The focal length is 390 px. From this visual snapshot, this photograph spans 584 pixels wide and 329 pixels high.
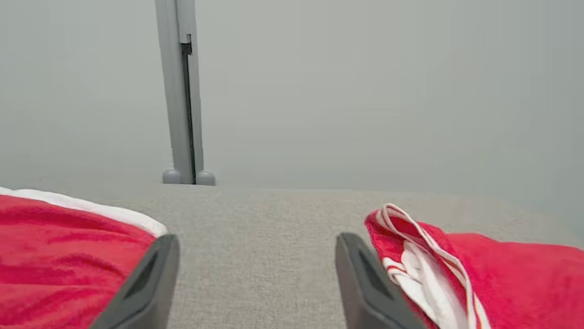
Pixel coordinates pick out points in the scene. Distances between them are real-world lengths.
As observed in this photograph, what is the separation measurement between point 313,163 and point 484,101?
338mm

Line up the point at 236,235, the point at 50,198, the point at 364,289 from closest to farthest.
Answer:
the point at 364,289
the point at 50,198
the point at 236,235

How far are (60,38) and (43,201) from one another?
0.549 metres

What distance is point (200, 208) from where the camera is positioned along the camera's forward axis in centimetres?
40.1

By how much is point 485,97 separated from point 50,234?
2.521 ft

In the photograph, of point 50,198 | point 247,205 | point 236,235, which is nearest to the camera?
point 50,198

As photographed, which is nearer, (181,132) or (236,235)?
(236,235)

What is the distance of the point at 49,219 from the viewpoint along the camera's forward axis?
268mm

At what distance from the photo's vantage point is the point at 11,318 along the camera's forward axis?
18.7cm

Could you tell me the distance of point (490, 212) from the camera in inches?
18.08

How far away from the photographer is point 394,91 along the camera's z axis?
2.523ft

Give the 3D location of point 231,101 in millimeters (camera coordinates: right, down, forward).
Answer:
(-119, -120, 760)

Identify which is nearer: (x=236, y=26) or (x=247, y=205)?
(x=247, y=205)

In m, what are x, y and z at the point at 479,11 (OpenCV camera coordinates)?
(0.319, -0.259, 0.728)

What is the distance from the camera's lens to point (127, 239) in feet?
0.870

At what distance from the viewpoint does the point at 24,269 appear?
0.732 feet

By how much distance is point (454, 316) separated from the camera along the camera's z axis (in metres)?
0.236

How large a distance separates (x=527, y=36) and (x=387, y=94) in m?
0.252

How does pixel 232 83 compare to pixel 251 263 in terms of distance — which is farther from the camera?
pixel 232 83

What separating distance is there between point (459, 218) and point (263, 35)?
46.9 centimetres

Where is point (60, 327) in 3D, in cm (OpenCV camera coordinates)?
(-12.5, 8.7, 18.8)

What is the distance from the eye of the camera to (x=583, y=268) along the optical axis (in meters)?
0.299
